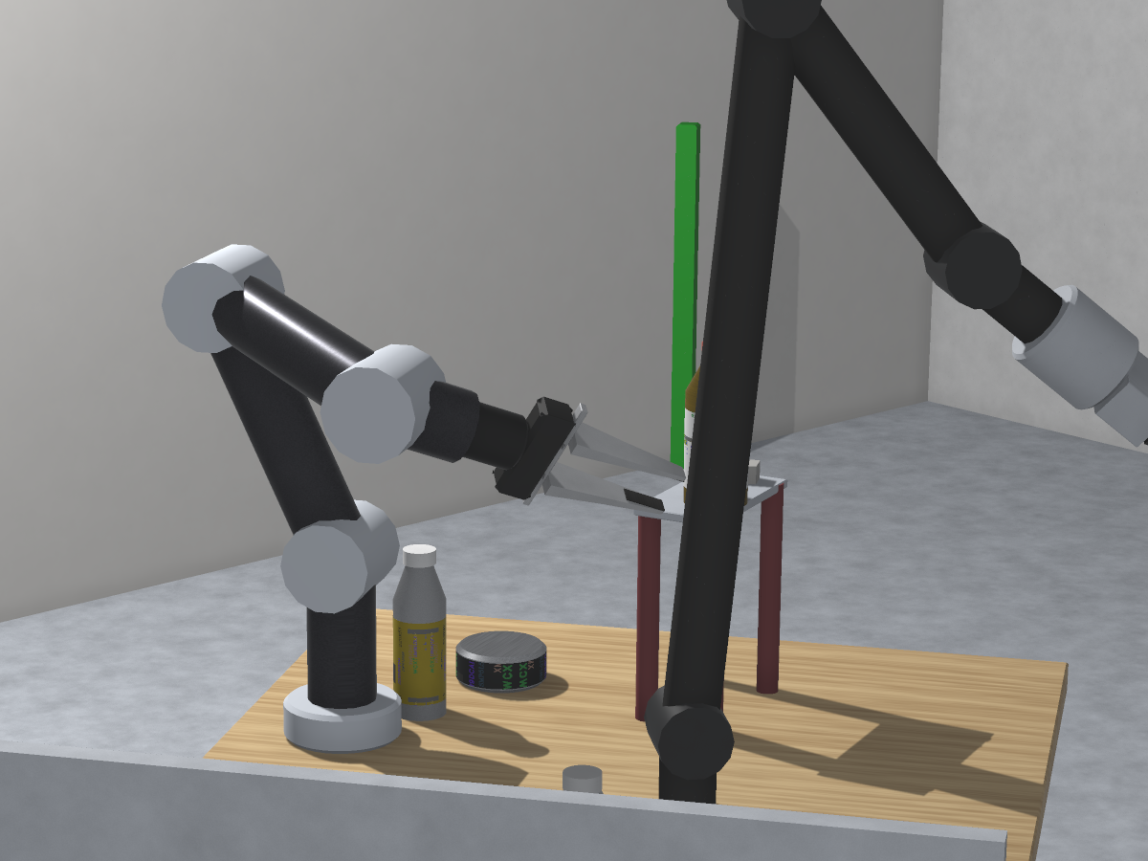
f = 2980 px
Operator: Judging from the image, how far is the bottle at column 420, row 637 from the can at column 500, row 662?
(1) 3 centimetres
(2) 11 centimetres
(3) 6 centimetres
(4) 20 centimetres
Robot: 2
Operator: How far is the can at column 500, row 662 from where the picture was taken?
(1) 51 centimetres
(2) 157 centimetres
(3) 89 centimetres
(4) 274 centimetres
Robot: 4
Operator: Along the viewing direction, how far away is pixel column 1094, row 148?
(1) 606 centimetres
(2) 1174 centimetres
(3) 2277 centimetres
(4) 312 centimetres
Robot: 1
Operator: How far from the camera would you say the bottle at column 420, row 637 is?
(1) 266 centimetres
(2) 487 centimetres
Robot: 1
Operator: Who's closer to the camera, pixel column 375, row 720 or pixel column 531, row 7?
(1) pixel column 375, row 720
(2) pixel column 531, row 7
Robot: 1
Operator: Am I right that pixel column 255, row 465 is closer to the camera than pixel column 524, row 683, or not?
(1) No
(2) Yes
Robot: 1
